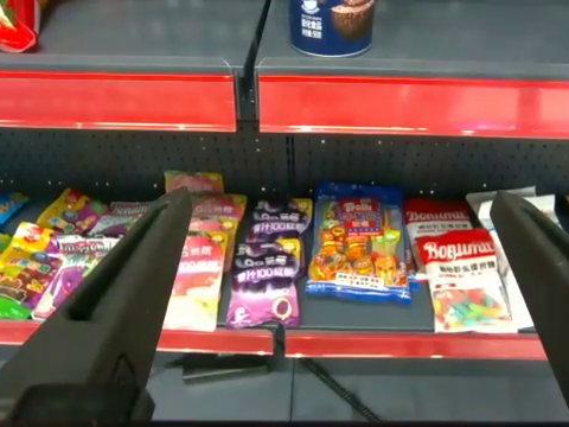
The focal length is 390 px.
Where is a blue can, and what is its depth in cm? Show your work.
Location: (330, 23)
Opposite edges: (291, 28), (371, 28)
Size in the image = 371 - 291 = 80 px
Real size ≈ 5.9 cm
Distance = focal length · real size / size in the image = 390 · 5.9 / 80 = 28.8 cm
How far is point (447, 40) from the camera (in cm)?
30.8
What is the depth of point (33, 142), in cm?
69.7
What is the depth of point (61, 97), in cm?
28.7
